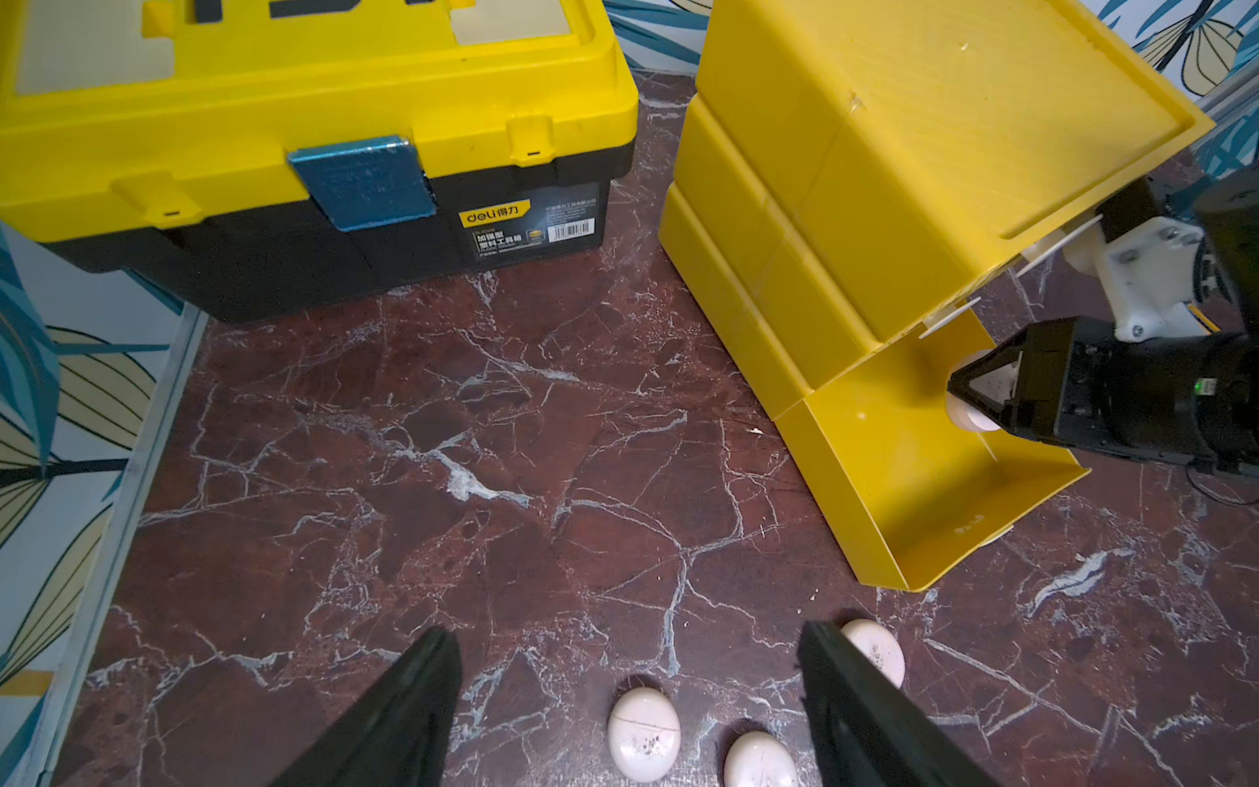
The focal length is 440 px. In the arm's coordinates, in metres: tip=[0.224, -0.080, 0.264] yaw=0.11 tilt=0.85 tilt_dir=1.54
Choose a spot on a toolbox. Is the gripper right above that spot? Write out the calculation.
Toolbox: at (282, 154)
Spot straight below the gripper: (577, 591)
Offset right in the image ≈ -0.178 m
Offset up in the image ≈ 0.215 m
Image right, in the arm's axes = (cos(yaw), sin(yaw)) = (cos(0.11), sin(0.11)) = (0.994, 0.110)
Image up, in the arm's axes = (-sin(yaw), cos(yaw)) = (-0.110, 0.994)
Move = offset right × image right + offset up × image up = -0.178 × (0.994, 0.110) + 0.215 × (-0.110, 0.994) = (-0.201, 0.194) m
Goal = tip + move = (0.224, -0.080) + (-0.201, 0.194) = (0.023, 0.114) m
Length of the move = √((-0.201)² + 0.194²) = 0.279 m
Lined up (within 0.02 m)? 0.279 ≥ 0.02, so no
